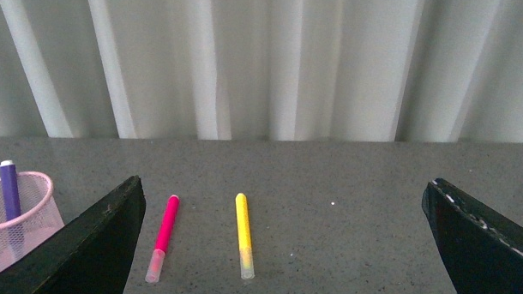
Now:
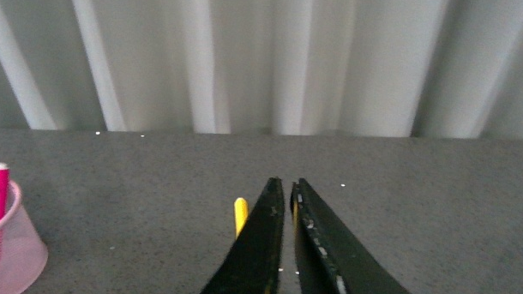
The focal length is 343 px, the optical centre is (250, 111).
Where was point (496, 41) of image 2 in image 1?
[465, 54]
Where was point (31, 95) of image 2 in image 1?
[52, 105]
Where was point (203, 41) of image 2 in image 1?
[207, 56]
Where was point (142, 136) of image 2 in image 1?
[152, 142]
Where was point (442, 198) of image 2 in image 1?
[421, 193]
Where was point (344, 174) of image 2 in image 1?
[333, 173]
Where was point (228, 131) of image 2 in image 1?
[229, 138]
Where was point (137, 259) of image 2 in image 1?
[150, 245]
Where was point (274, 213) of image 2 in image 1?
on the gripper
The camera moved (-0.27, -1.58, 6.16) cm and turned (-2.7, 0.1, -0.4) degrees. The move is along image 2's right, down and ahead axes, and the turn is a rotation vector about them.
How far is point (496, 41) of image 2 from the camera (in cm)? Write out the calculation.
In image 1: (465, 54)
Lens distortion: small
Without the rotation = (465, 54) rotated by (2.7, -0.1, 0.4) degrees = (467, 39)
Shift in x = 467 - 496 = -29 px
Pixels from centre = 467 - 250 = 217 px
Depth = (focal length * move right - pixels from centre * move ahead) / shift = (343 * (-0.27) - 217 * 6.16) / (-29) = (-92.61 - 1336.72) / (-29) = -1429.33 / (-29) = 49.3 cm
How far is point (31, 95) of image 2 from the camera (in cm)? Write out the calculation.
In image 1: (52, 105)
Lens distortion: small
Without the rotation = (52, 105) rotated by (2.7, -0.1, 0.4) degrees = (51, 87)
Shift in x = 51 - 31 = 20 px
Pixels from centre = 51 - 250 = -199 px
Depth = (focal length * move right - pixels from centre * move ahead) / shift = (343 * (-0.27) - (-199) * 6.16) / 20 = (-92.61 - (-1225.84)) / 20 = 1133.23 / 20 = 56.7 cm
